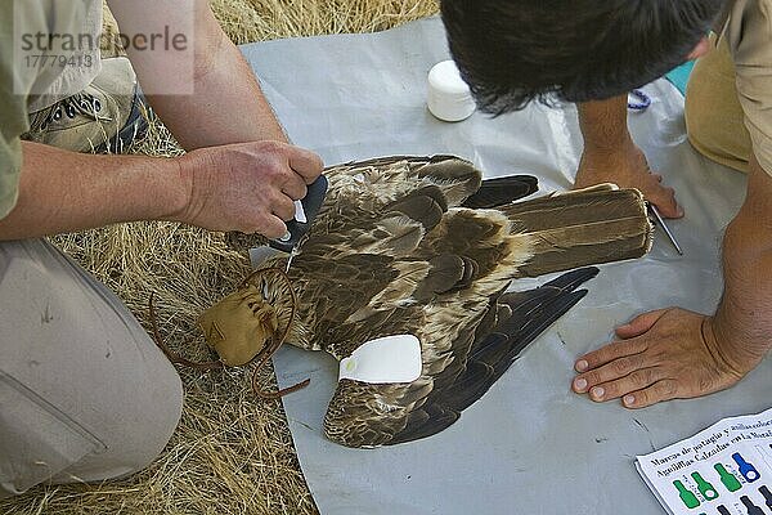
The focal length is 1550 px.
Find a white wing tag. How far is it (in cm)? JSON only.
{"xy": [385, 361], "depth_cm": 155.0}
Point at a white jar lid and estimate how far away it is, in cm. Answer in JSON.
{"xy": [449, 93], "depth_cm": 177.2}
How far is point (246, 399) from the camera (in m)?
1.589
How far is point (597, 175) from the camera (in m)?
1.713
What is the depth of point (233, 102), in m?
1.515
